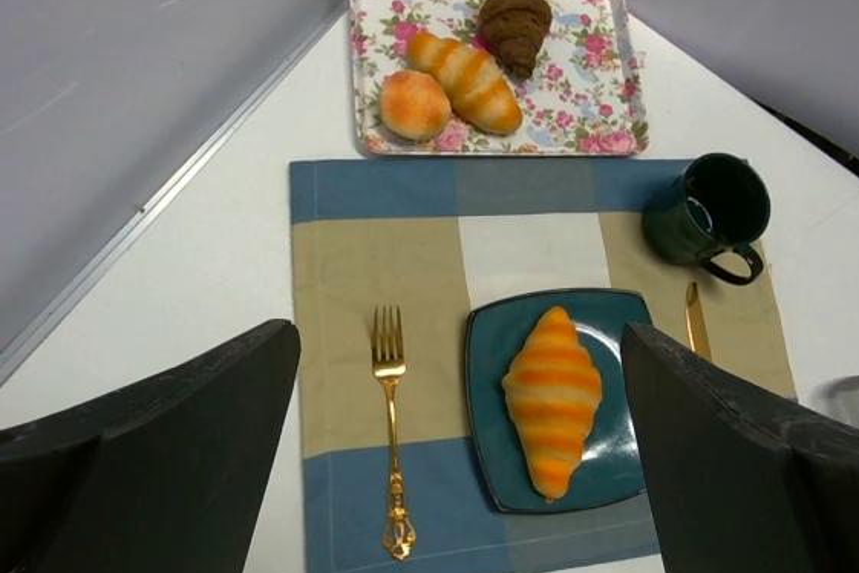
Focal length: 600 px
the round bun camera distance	54.1 cm.
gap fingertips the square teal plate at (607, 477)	41.1 cm.
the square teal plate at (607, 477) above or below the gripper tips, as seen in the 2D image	Below.
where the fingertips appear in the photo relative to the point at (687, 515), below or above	Above.
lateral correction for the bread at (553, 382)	Right.
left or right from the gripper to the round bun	Left.
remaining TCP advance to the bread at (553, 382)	15.4 cm.
